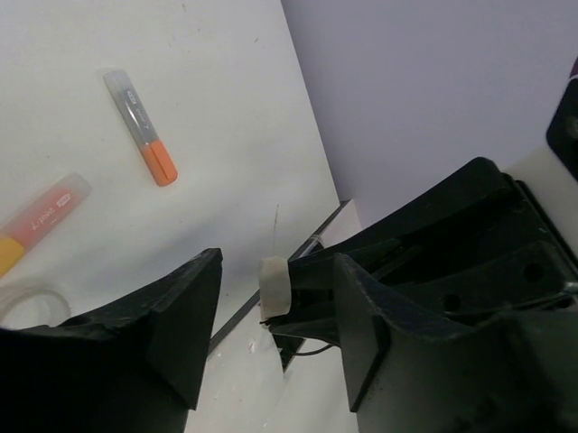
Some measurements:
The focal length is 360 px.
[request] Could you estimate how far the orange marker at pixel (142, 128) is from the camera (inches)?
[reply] 13.7 inches.
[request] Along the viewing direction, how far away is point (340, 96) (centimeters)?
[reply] 70.4 centimeters.
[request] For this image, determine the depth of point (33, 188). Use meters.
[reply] 0.272 meters.
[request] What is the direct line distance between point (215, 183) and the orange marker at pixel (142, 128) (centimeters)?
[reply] 11.7 centimeters.
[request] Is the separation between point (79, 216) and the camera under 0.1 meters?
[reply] No.
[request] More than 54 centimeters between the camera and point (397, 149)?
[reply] Yes.
